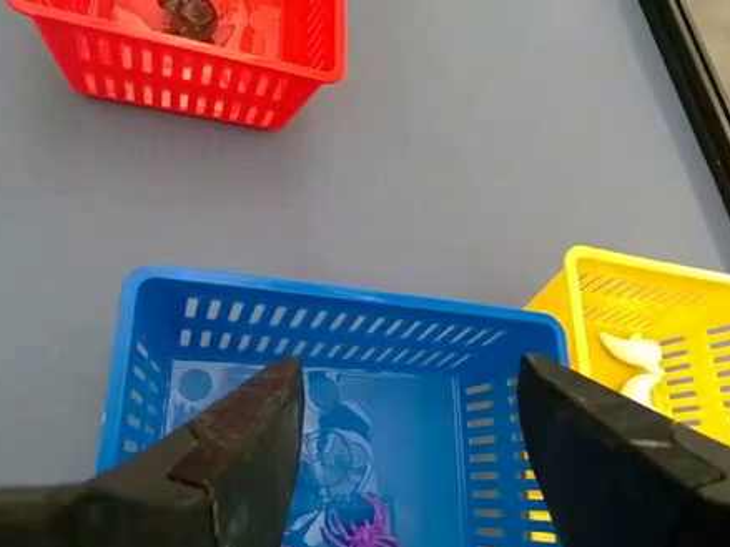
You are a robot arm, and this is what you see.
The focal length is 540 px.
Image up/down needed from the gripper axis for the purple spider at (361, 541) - down
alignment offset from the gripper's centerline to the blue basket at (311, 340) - left 2.8cm, down 2.9cm
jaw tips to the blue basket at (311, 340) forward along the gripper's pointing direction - 8.5cm
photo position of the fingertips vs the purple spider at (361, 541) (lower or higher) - higher
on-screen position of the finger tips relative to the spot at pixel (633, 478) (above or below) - above
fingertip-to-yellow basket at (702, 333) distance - 22.6cm
